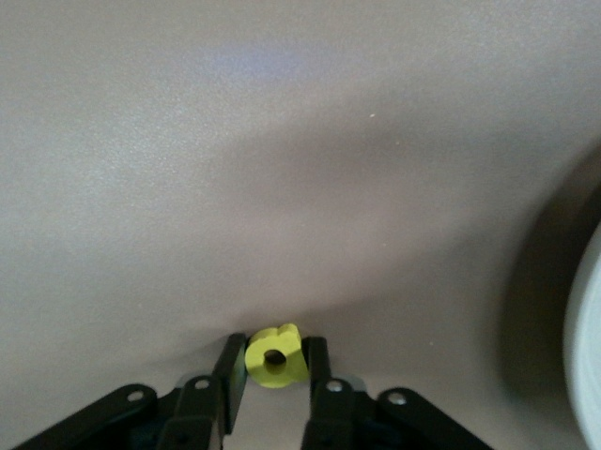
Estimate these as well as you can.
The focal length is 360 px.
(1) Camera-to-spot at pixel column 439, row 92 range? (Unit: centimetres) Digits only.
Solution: 13.3
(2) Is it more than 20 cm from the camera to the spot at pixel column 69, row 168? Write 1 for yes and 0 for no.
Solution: 0
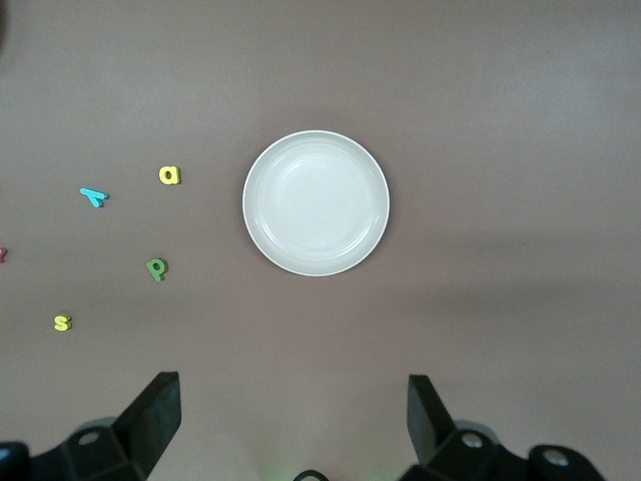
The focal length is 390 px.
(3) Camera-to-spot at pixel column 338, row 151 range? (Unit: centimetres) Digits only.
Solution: 52.3
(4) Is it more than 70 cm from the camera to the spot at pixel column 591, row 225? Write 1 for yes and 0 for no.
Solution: 0
